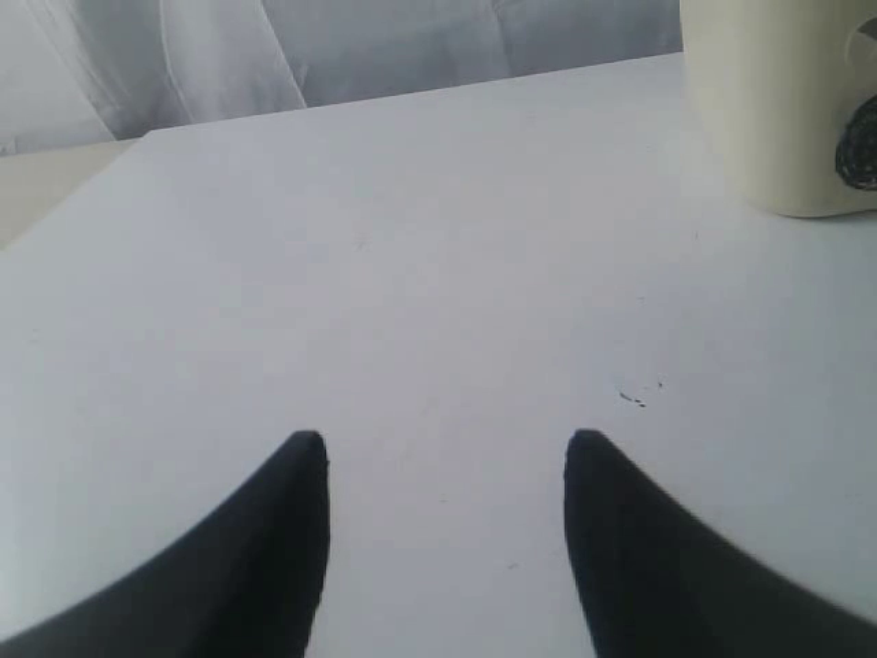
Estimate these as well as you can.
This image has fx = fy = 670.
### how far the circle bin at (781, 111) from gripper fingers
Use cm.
around 32.3 cm

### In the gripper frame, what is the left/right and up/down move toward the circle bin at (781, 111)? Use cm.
right by 17.9 cm and up by 3.8 cm

